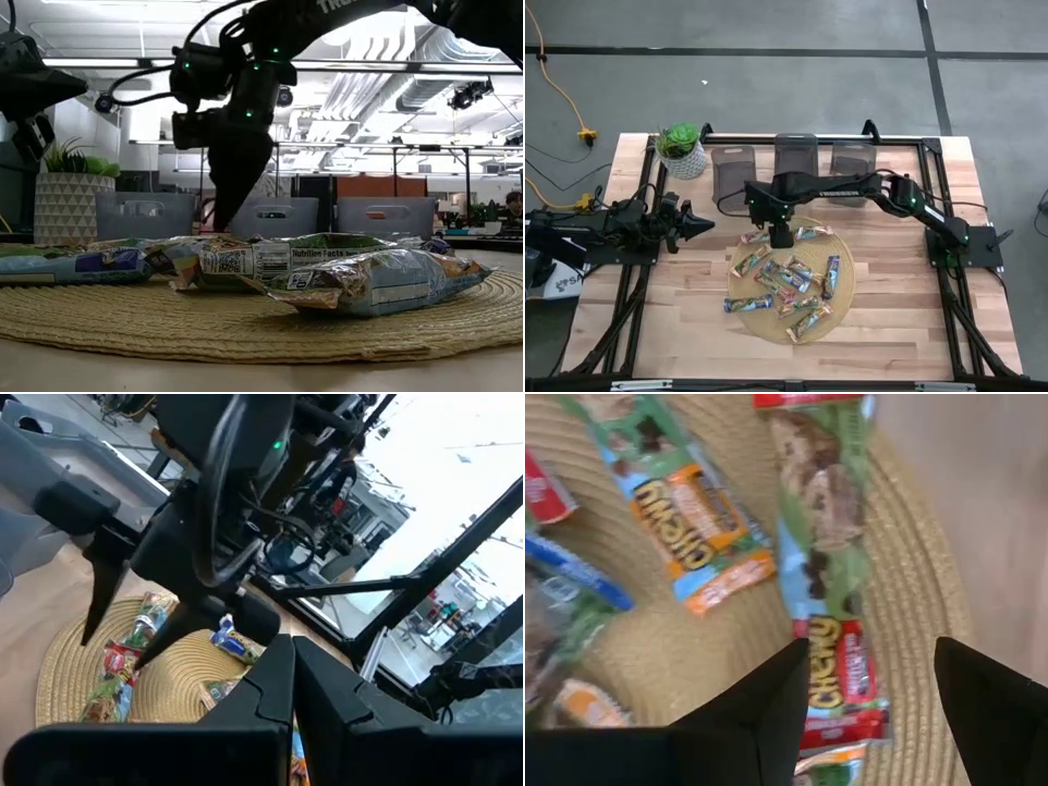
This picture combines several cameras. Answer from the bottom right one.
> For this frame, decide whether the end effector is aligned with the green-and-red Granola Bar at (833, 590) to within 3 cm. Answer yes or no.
Yes.
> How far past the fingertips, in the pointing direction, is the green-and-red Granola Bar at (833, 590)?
2.7 cm.
